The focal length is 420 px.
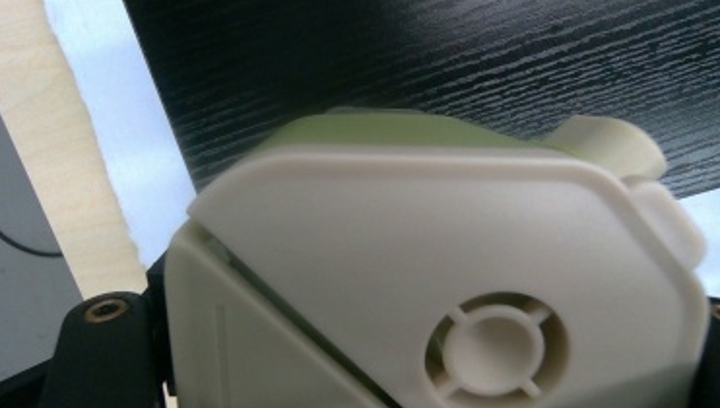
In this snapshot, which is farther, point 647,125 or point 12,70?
point 12,70

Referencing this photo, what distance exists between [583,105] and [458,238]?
127 millimetres

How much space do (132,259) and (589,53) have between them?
0.419 meters

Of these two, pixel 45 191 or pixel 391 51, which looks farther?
pixel 45 191

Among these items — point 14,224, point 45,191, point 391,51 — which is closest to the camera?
point 391,51

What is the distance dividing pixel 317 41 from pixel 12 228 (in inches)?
49.83

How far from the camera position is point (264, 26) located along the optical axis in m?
0.149

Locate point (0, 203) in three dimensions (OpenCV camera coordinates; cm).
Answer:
(-91.7, -0.2, 102.9)

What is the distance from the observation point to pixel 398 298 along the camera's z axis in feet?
0.212

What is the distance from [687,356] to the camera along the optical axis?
2.66 inches

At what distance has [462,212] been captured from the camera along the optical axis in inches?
2.43

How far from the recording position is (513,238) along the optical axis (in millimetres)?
62

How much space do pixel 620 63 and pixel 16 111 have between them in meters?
0.466

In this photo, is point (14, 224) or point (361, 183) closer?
point (361, 183)

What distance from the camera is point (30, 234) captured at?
1.052 meters

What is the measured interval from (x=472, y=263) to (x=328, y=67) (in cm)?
11.2

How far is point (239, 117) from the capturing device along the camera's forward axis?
0.157m

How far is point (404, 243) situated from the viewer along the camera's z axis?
2.47 inches

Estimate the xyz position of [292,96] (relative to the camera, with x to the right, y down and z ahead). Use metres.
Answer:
(-0.026, -0.040, 0.156)

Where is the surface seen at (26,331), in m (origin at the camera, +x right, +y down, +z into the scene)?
(-0.924, 0.352, 1.127)

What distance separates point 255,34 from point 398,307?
0.123m

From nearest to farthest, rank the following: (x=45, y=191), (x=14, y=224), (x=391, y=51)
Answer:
(x=391, y=51), (x=45, y=191), (x=14, y=224)

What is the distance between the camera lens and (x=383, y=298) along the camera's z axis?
6.5 centimetres
